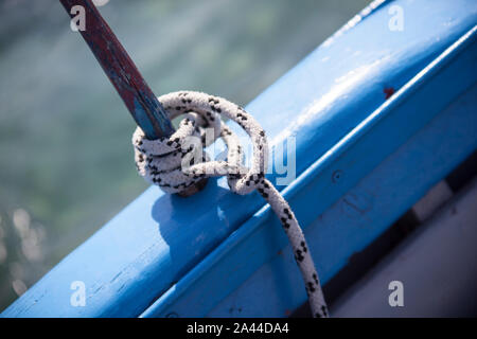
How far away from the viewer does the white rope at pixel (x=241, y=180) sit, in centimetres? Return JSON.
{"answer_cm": 37.8}
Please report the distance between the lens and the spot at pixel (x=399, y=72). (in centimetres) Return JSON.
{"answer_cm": 42.3}
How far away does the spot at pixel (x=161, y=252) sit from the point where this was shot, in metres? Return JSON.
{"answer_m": 0.389}
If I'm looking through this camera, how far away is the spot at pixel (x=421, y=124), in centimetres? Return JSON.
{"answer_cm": 43.1}
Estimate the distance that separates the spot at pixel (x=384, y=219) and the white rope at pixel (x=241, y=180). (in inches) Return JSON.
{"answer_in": 5.2}
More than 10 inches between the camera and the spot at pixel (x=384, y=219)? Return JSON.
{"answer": true}
